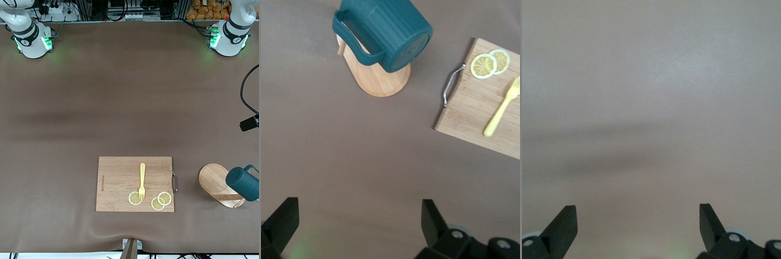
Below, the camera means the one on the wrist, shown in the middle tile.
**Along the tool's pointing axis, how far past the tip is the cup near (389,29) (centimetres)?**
8.6 centimetres

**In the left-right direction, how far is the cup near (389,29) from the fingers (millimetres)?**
right 27 millimetres

